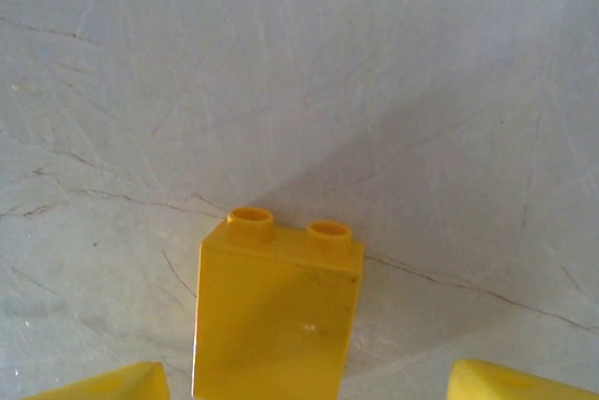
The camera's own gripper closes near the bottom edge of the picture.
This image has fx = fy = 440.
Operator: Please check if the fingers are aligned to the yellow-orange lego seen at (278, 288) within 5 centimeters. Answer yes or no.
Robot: yes
